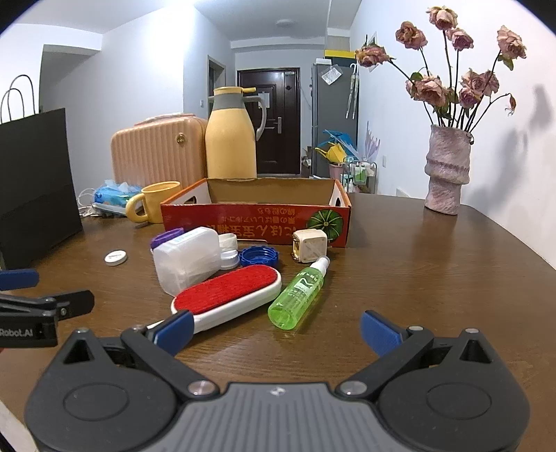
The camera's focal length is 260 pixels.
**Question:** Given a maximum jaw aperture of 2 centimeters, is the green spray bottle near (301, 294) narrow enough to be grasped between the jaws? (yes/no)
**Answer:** no

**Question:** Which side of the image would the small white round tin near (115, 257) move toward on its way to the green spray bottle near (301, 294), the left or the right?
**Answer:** right

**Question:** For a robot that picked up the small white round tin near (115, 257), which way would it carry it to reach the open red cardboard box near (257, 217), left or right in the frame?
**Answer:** right

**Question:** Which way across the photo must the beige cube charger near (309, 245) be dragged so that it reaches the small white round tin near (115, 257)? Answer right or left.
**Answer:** left

